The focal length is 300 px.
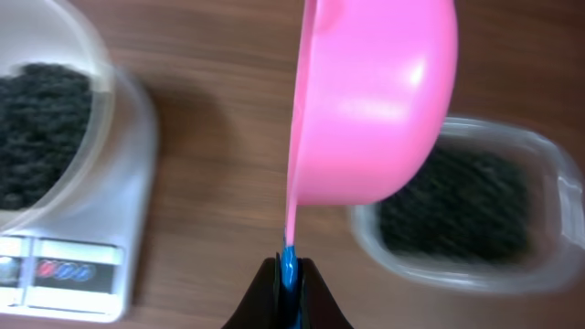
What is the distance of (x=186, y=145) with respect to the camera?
0.278 metres

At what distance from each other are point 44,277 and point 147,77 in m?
0.192

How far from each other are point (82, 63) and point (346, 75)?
0.824 ft

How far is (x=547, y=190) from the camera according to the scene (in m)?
0.228

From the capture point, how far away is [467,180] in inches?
9.44

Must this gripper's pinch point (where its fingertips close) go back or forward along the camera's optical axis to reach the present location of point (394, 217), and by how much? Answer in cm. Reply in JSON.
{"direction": "forward", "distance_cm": 13.8}

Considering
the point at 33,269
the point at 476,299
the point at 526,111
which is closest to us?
the point at 33,269

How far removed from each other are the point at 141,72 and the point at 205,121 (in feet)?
0.264

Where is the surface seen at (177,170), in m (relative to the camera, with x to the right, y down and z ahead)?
(-0.103, 0.006, 0.273)

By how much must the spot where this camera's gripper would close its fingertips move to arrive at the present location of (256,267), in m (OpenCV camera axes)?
(-0.029, 0.057, 0.168)

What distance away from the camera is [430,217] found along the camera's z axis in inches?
9.29

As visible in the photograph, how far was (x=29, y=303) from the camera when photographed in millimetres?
232

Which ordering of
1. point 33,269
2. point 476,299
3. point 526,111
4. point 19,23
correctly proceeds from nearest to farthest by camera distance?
point 19,23 → point 33,269 → point 476,299 → point 526,111

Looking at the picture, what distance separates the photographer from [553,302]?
27.3 cm

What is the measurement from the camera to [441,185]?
0.239m

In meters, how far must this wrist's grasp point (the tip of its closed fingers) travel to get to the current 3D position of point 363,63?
0.066

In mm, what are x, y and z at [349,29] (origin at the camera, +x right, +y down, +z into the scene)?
(15, -33, 72)

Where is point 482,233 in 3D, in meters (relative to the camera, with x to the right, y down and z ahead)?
(0.153, 0.055, 0.234)

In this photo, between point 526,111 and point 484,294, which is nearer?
point 484,294

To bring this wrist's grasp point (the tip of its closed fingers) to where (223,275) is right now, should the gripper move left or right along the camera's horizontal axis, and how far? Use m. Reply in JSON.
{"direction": "left", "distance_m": 0.058}

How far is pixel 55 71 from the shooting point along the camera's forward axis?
236mm

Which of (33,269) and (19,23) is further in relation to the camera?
(33,269)

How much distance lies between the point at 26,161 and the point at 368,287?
0.293 meters

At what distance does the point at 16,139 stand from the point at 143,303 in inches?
6.40

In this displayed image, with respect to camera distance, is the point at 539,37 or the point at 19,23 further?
the point at 539,37

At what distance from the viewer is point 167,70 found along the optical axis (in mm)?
289

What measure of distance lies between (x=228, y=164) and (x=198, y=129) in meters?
0.045
